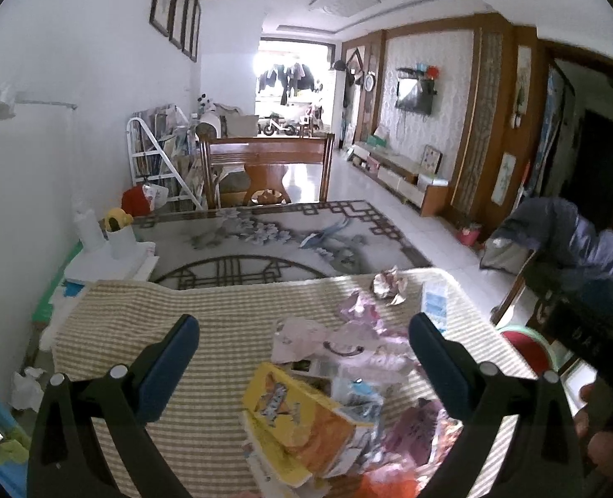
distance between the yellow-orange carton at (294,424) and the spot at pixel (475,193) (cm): 278.8
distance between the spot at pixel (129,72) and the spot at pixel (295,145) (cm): 83.1
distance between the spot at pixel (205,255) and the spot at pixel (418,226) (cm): 236.5
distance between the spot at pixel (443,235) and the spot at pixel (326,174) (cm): 202.2
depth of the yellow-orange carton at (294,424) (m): 0.182
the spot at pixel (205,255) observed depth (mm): 533
